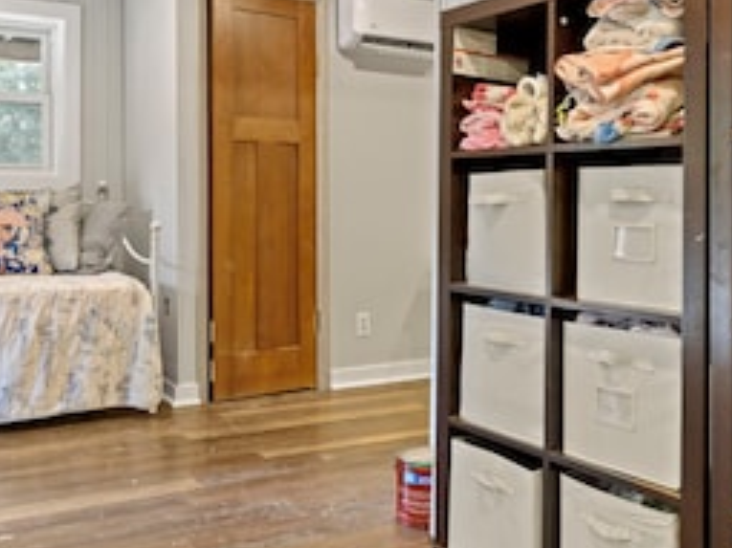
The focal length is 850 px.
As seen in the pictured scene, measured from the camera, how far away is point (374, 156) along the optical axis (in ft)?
15.1

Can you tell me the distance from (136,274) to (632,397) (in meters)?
3.09

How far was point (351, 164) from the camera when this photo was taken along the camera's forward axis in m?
4.54

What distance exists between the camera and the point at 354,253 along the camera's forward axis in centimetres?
460

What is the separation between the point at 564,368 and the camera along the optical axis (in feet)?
6.66

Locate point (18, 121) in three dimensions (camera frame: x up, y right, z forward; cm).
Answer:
(82, -188, 442)

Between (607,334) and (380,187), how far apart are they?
9.28ft

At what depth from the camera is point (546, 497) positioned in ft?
6.87

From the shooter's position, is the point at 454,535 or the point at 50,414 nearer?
the point at 454,535

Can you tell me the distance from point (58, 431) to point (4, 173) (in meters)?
1.48

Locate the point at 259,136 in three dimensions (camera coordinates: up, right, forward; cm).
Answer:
(71, -54, 423)

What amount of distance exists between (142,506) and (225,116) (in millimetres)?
2011

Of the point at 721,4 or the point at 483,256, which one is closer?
the point at 721,4

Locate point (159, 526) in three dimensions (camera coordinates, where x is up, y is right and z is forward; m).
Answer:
(-0.77, -0.64, 2.67)

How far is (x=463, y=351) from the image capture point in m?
2.34

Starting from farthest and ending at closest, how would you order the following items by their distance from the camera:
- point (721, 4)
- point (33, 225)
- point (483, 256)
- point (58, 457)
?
1. point (33, 225)
2. point (58, 457)
3. point (483, 256)
4. point (721, 4)

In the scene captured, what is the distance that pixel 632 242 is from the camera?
186 cm

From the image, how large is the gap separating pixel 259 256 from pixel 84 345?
973 millimetres

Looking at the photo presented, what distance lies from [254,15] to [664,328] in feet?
9.68

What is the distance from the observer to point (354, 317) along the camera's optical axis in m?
4.64

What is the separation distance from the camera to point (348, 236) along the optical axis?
4566mm

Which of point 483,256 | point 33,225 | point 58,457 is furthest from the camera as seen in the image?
point 33,225

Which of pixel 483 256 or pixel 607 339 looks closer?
pixel 607 339
